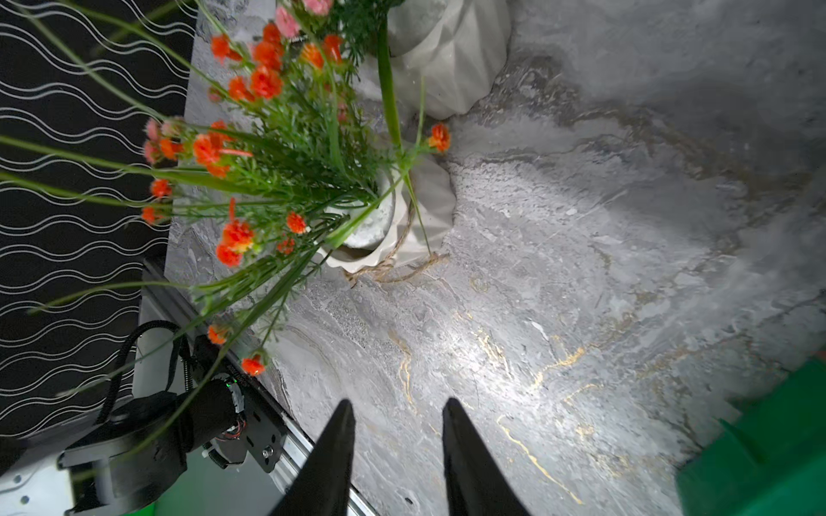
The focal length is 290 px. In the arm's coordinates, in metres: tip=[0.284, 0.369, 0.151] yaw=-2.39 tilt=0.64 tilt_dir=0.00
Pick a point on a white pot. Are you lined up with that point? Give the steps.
White pot: at (443, 205)
Going straight down, the gripper lands at: (492, 318)
Gap right in the picture ≈ -0.031 m
Gap up in the picture ≈ 0.078 m
Picture right, in the arm's axes = (cos(yaw), sin(yaw)) = (cos(-2.39), sin(-2.39)) = (-0.731, -0.683)
Picture up, in the arm's axes = (-sin(yaw), cos(yaw)) = (0.683, -0.731)
Move = gap right × picture right + gap up × picture up = -0.031 × (-0.731, -0.683) + 0.078 × (0.683, -0.731) = (0.076, -0.036) m
Goal = tip + move = (0.284, 0.369) + (0.076, -0.036) = (0.360, 0.333) m
Distance to move = √(0.076² + (-0.036)²) = 0.084 m
Lined up (within 0.02 m)? 0.084 ≥ 0.02, so no
